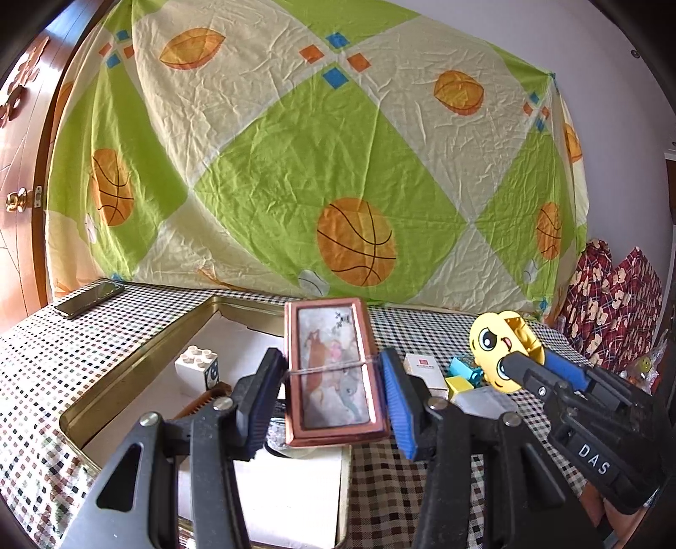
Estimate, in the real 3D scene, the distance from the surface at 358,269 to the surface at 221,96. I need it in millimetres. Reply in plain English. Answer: The distance is about 418 mm.
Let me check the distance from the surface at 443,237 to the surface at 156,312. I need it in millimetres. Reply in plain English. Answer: Around 547 mm.
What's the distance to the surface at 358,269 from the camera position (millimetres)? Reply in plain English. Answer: The surface at 358,269 sits about 475 mm away.
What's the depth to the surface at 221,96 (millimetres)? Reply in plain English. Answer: About 335 mm.
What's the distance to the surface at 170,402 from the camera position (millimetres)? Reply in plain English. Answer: Somewhere near 188 mm.
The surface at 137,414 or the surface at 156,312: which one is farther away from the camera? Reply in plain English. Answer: The surface at 156,312.
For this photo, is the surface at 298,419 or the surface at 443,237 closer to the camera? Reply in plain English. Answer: It looks like the surface at 298,419 is nearer.
